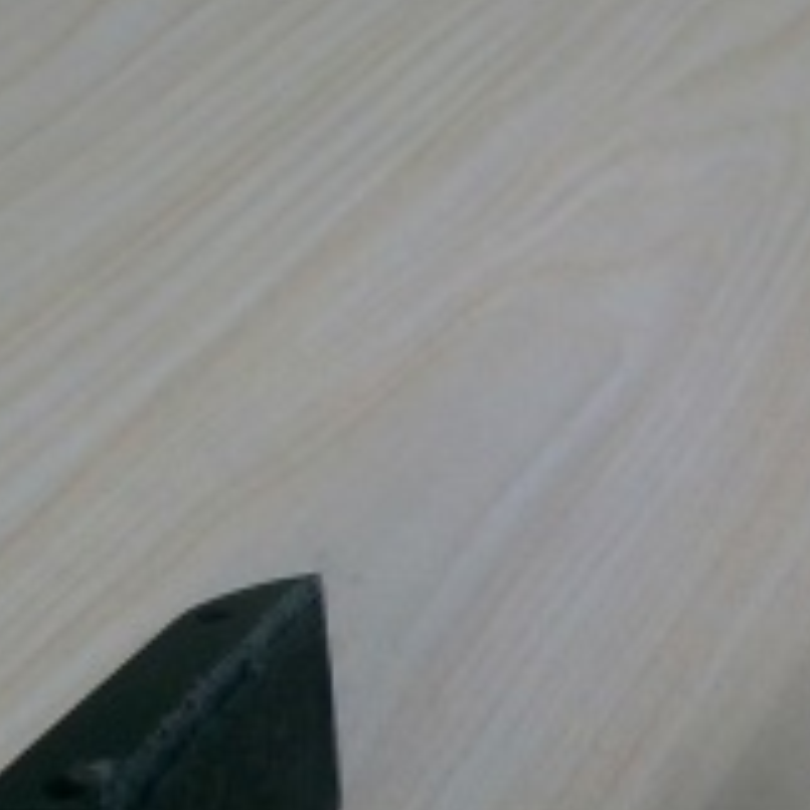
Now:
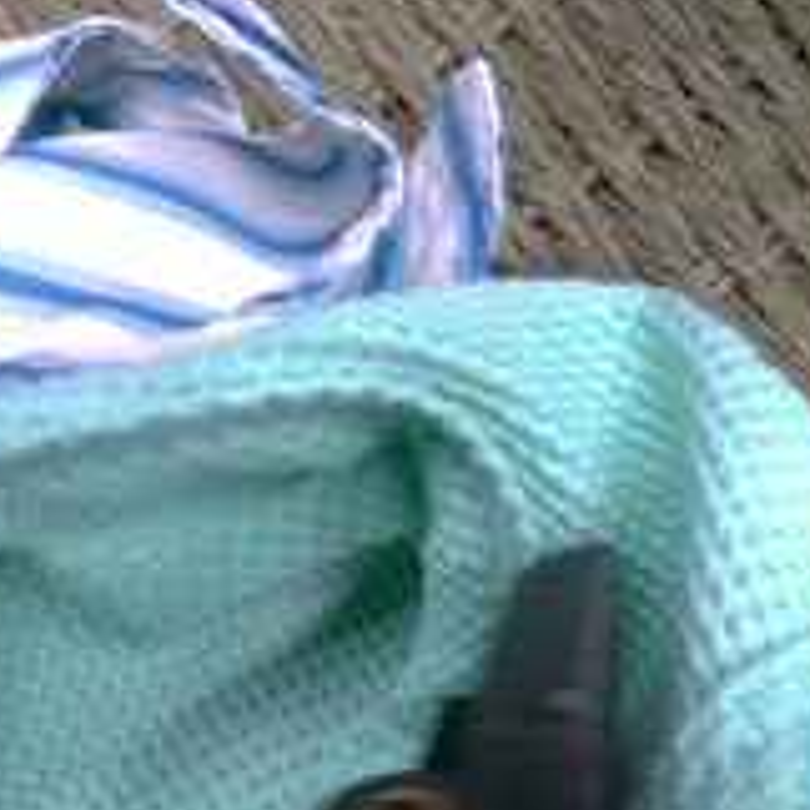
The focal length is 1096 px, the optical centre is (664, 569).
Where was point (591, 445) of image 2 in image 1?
out of view
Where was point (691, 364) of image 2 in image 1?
out of view
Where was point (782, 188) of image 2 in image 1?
out of view
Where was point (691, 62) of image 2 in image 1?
out of view
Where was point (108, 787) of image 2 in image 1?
out of view
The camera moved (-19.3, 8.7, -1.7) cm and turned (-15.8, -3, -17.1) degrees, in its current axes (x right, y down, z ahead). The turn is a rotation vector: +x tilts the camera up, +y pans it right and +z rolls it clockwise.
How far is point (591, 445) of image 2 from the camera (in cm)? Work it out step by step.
In image 1: out of view, so can't triangulate
Estimated depth: about 9.8 cm
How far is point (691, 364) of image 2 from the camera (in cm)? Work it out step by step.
In image 1: out of view, so can't triangulate
Estimated depth: about 9.7 cm
